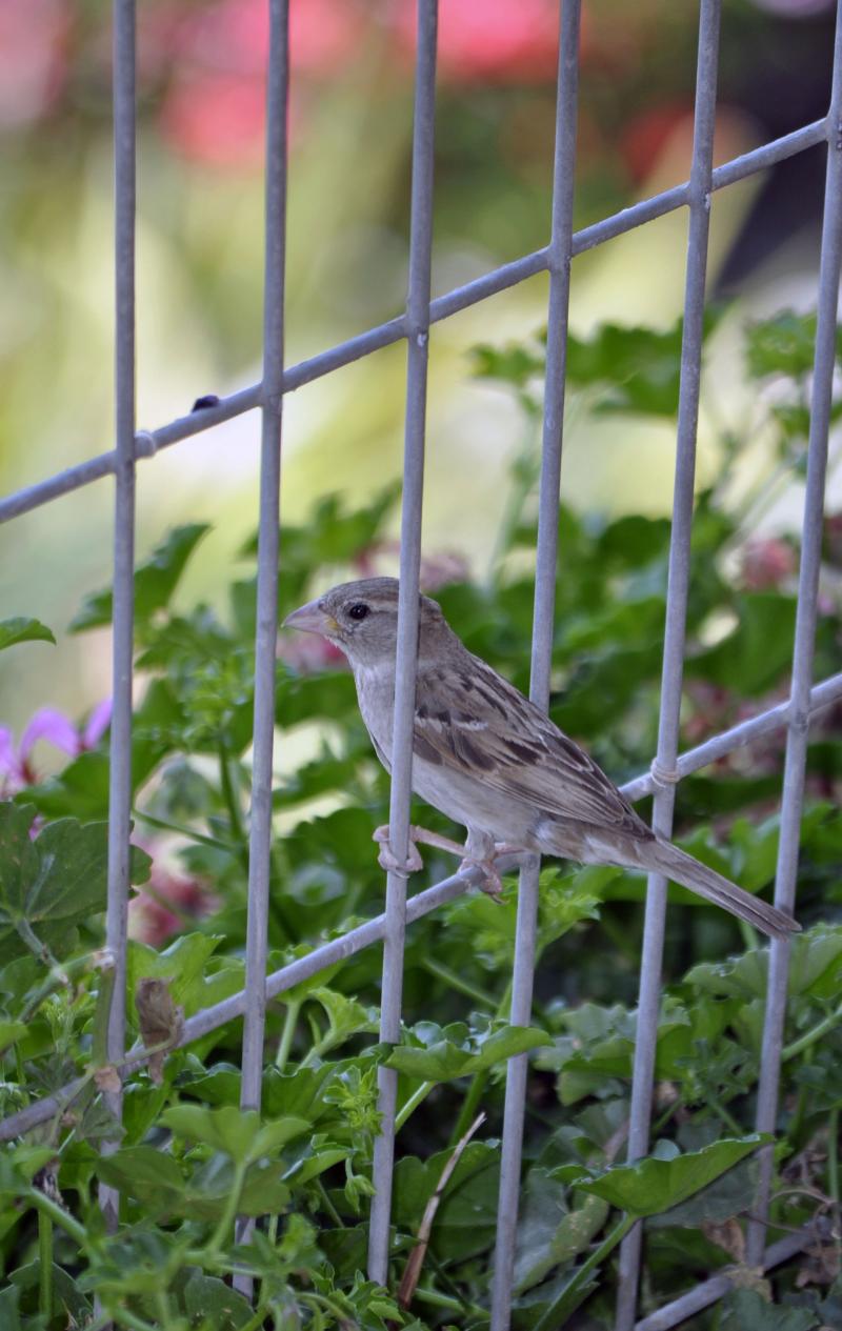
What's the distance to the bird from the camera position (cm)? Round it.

about 65 cm

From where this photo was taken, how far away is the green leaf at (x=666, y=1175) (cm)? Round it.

about 58 cm

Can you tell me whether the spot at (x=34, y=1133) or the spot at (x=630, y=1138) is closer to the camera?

the spot at (x=34, y=1133)

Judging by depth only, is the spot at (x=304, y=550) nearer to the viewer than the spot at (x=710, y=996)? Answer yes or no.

no

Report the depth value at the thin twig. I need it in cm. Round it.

about 61 cm

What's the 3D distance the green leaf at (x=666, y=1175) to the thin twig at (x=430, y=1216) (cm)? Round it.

about 6 cm

